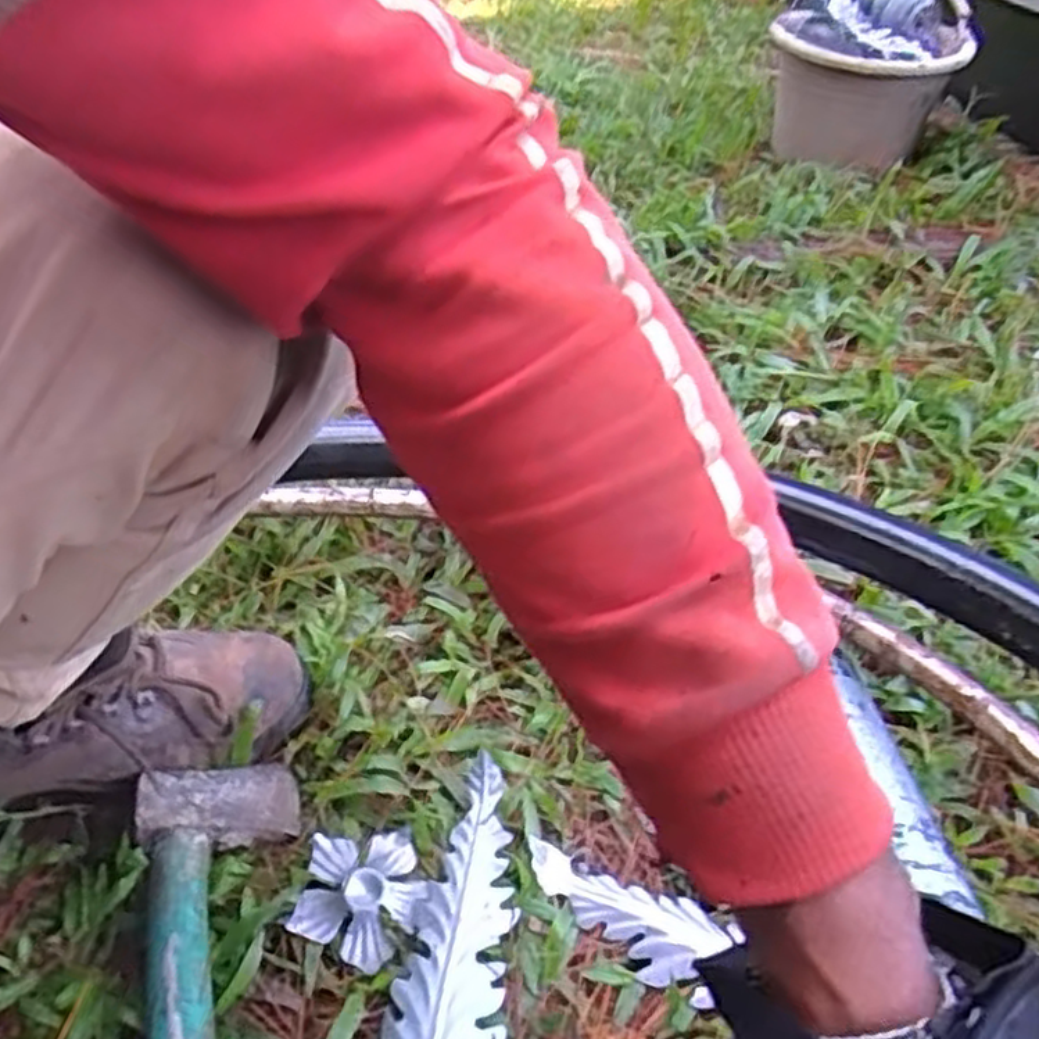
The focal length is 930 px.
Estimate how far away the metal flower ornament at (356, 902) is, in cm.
52.2
